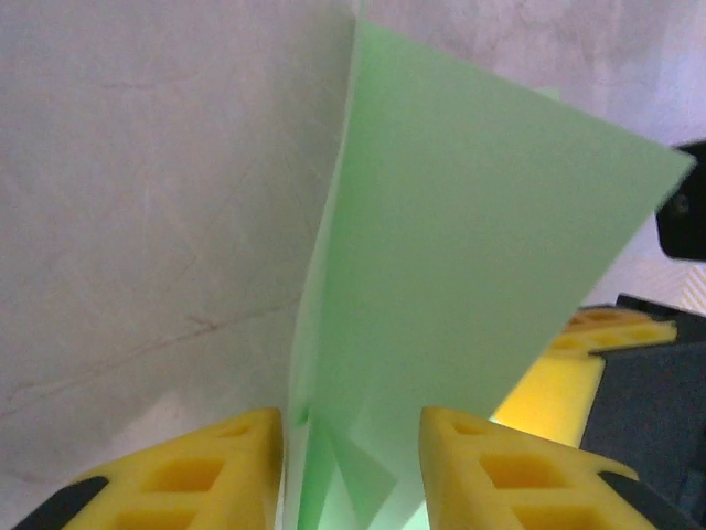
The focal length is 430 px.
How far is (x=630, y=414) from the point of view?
11.6 cm

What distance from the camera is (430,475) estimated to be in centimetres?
8.7

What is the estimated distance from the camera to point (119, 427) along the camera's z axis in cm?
9.3

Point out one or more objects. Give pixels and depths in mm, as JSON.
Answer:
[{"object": "folded paper", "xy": [464, 253], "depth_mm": 114}]

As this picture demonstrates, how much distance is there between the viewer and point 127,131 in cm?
8.1

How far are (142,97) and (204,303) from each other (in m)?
0.045

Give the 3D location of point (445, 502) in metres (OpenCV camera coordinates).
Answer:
(0.017, 0.042, 0.076)

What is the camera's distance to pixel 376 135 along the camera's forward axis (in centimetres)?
11.7

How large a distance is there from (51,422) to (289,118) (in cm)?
8.2

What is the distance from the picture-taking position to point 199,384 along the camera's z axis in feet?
0.339

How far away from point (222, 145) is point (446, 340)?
0.074m

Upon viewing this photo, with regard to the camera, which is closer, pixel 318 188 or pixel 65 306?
pixel 65 306

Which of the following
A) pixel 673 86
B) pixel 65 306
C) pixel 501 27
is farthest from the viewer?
pixel 673 86

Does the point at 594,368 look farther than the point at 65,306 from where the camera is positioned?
Yes

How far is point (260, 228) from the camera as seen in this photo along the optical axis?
10.5 centimetres

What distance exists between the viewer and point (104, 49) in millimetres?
76

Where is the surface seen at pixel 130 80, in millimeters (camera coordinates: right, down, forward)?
(-40, -35, 80)

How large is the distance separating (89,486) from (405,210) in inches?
3.53
